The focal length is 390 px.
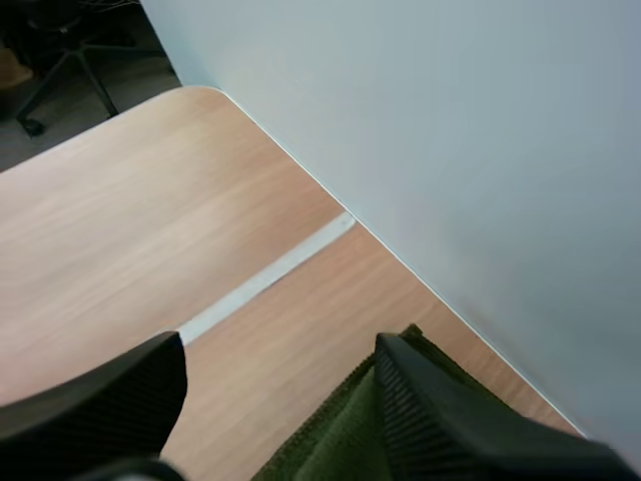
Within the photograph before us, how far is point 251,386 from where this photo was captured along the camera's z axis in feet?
0.63

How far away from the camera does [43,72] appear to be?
5.537 feet

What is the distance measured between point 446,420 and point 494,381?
136 millimetres

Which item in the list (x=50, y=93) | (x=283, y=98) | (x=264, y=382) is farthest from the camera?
(x=50, y=93)

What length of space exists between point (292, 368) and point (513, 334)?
0.342 ft

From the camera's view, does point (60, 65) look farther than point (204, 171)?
Yes

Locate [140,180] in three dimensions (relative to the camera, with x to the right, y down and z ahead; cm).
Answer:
(-13.5, -4.6, 28.3)

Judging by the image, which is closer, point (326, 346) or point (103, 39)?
point (326, 346)

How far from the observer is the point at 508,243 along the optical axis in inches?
5.22

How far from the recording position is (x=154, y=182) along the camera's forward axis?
28.1 cm

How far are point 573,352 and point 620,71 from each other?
0.336ft

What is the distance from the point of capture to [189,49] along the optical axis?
0.34 meters

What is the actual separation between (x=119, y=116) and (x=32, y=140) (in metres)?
1.53

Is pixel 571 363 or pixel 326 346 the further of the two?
pixel 326 346

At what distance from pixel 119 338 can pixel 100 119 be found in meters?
1.59

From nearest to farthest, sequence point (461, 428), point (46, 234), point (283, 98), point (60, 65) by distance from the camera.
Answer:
point (461, 428) < point (283, 98) < point (46, 234) < point (60, 65)

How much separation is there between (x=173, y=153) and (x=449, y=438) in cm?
28.9

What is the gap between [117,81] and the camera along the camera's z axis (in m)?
1.64

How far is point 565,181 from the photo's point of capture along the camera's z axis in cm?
9.8

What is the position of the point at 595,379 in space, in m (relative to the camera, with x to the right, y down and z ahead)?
(0.097, 0.048, 0.137)

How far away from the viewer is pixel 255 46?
215mm

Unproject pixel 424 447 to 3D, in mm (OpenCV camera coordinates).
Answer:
(18, 38, 72)

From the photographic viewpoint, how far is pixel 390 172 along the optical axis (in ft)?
0.57
